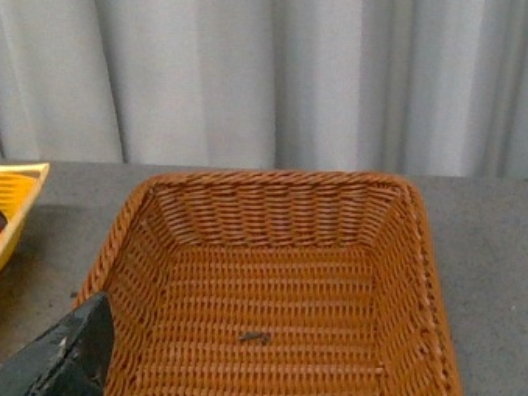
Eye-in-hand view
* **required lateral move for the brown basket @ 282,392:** Left.
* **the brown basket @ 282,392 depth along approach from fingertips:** 20.7 centimetres.
